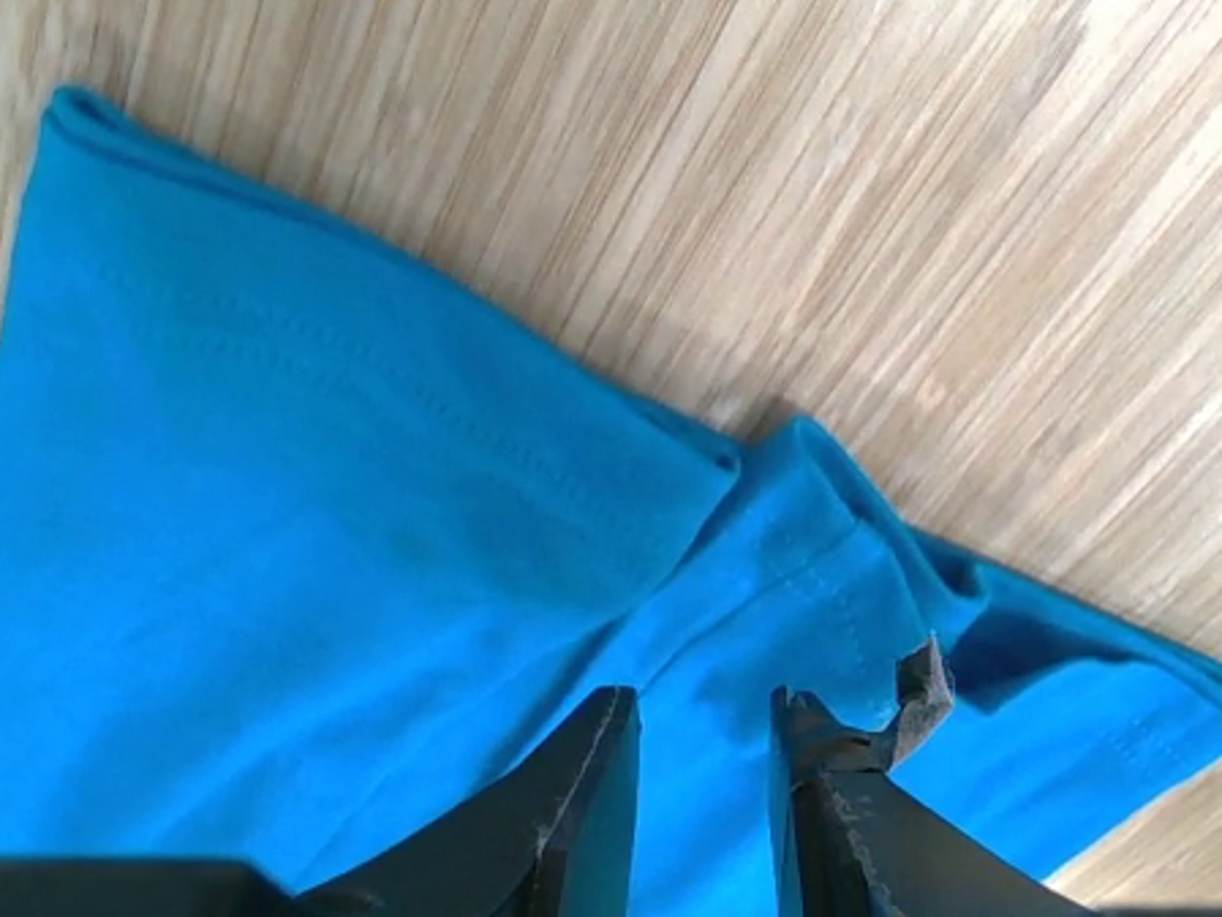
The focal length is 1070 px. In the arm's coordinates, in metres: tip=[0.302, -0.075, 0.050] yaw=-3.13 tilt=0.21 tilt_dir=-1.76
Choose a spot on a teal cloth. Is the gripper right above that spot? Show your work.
Teal cloth: pixel (308, 537)
Spot straight below the gripper: (695, 583)
Gap right in the image ≈ -0.061 m
Gap up in the image ≈ 0.009 m
Image right, in the arm's axes = (cos(yaw), sin(yaw)) = (cos(-3.13), sin(-3.13)) = (-1.000, -0.012)
Image up, in the arm's axes = (-sin(yaw), cos(yaw)) = (0.012, -1.000)
Move = gap right × image right + gap up × image up = -0.061 × (-1.000, -0.012) + 0.009 × (0.012, -1.000) = (0.061, -0.008) m
Target = tip + move = (0.302, -0.075) + (0.061, -0.008) = (0.363, -0.083) m
Length of the move = √(0.061² + (-0.008)²) = 0.062 m
Lined up (within 0.02 m)? 0.062 ≥ 0.02, so no
